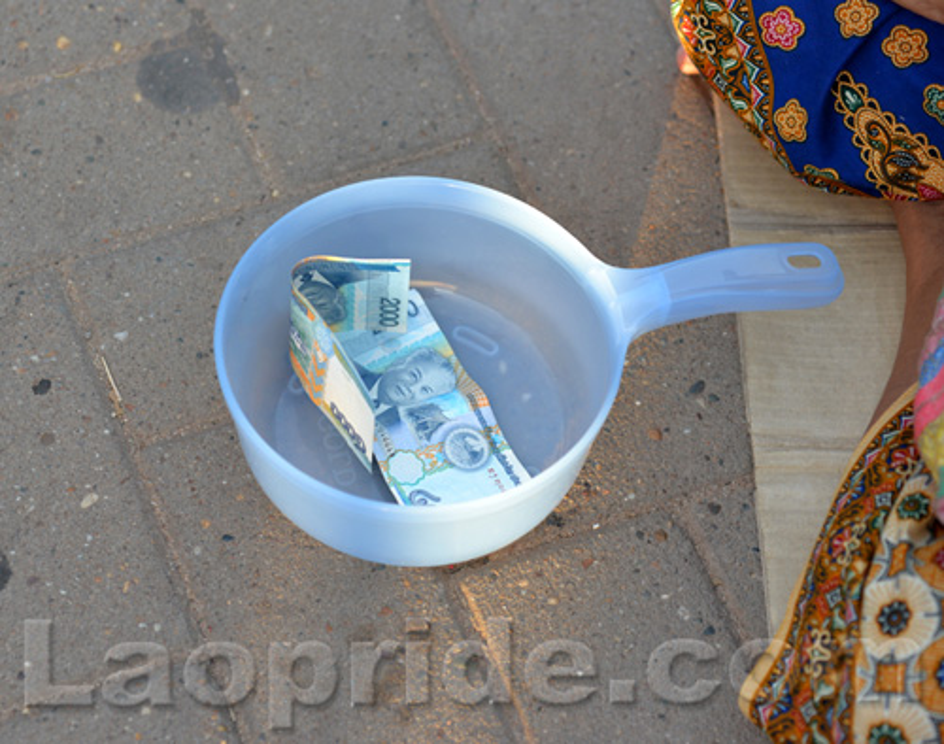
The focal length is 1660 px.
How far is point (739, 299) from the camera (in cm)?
77.7
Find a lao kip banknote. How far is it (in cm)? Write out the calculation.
Location: (431, 416)
Edges: (384, 333), (474, 497)
Span in pixels = sqrt((474 - 384)**2 + (497 - 333)**2) = 187 px
Physical span ~ 9.5 cm
Depth = focal length * physical span / span in pixels = 1660 * 9.5 / 187 = 84.3 cm
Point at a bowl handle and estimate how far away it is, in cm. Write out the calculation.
Location: (729, 284)
Edges: (622, 299), (841, 269)
Span in pixels = sqrt((841 - 622)**2 + (299 - 269)**2) = 221 px
Physical span ~ 10.3 cm
Depth = focal length * physical span / span in pixels = 1660 * 10.3 / 221 = 77.4 cm
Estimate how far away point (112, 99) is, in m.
0.94
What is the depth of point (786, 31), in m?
0.82
